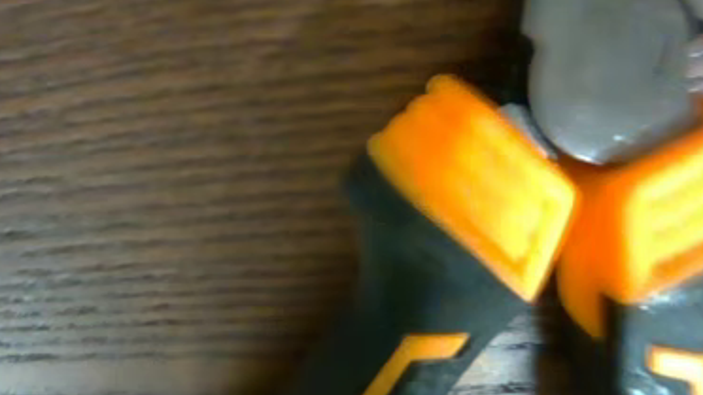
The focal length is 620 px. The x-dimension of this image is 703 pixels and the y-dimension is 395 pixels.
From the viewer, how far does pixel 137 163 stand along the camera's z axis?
79 mm

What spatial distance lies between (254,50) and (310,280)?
0.031 m

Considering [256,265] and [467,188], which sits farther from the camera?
[256,265]

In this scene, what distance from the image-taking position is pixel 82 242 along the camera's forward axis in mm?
82

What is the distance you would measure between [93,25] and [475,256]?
0.052 meters

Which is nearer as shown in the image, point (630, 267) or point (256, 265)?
point (630, 267)

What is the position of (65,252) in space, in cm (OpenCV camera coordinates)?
(-4.0, 0.8, 8.2)

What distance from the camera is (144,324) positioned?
0.282 feet

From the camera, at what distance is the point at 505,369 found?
0.291 ft

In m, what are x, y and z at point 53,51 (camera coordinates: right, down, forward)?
(-0.037, -0.018, 0.074)

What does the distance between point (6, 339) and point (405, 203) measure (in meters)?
0.066

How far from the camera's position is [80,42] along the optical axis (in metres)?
0.073

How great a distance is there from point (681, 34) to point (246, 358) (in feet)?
0.214

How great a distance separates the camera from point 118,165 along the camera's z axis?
0.259 ft

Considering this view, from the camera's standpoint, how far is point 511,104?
2.49 inches

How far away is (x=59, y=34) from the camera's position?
0.073 metres

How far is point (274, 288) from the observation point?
8.4cm

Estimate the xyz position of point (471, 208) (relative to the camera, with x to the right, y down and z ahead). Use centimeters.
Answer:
(1.1, 0.1, 6.1)

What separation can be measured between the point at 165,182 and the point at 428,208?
3.7 cm
